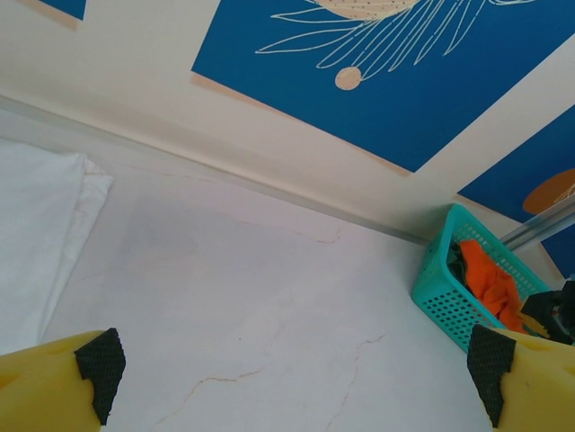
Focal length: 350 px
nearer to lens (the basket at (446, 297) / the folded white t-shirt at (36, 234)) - The folded white t-shirt.
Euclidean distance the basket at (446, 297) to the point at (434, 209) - 22 cm.
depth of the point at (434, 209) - 73 cm.
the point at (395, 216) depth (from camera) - 73 cm.
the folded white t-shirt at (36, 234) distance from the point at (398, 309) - 51 cm.
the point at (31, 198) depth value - 34 cm.
